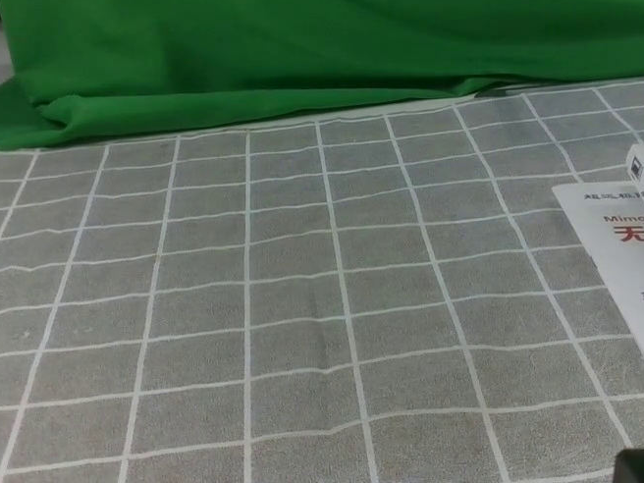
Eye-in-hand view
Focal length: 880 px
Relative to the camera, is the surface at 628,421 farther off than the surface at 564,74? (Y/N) N
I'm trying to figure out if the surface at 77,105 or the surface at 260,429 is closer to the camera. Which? the surface at 260,429
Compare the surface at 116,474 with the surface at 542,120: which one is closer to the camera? the surface at 116,474
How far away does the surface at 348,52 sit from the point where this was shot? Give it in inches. 23.7 in
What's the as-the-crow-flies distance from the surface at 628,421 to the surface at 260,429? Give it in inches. 5.5 in
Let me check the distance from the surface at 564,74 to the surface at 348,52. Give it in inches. 5.7 in
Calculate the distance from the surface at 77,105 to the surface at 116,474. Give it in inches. 12.4 in
